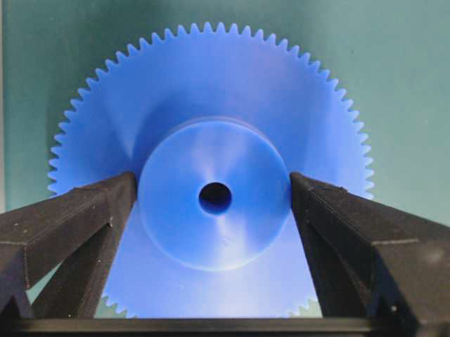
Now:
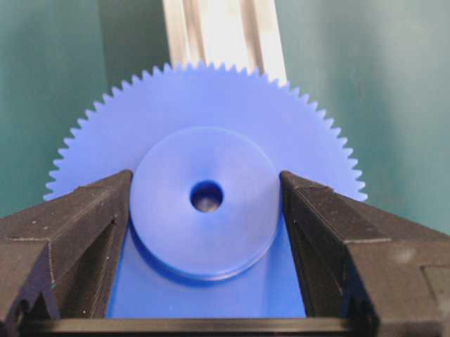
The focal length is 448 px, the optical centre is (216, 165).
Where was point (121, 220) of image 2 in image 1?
moved
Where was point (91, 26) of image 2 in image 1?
out of view
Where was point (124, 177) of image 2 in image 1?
moved
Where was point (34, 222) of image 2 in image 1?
on the gripper
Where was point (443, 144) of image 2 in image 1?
out of view
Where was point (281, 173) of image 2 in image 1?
moved
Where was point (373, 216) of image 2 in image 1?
on the gripper
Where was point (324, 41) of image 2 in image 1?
out of view
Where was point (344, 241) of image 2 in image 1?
on the gripper
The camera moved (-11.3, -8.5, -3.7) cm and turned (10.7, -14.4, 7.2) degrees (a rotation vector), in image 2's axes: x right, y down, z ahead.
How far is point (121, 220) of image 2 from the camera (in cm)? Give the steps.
Match in image 1: it moved, so can't triangulate
Estimated depth ≈ 14.5 cm
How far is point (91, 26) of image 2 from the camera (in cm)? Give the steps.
Match in image 1: out of view, so can't triangulate
Estimated depth ≈ 23.2 cm
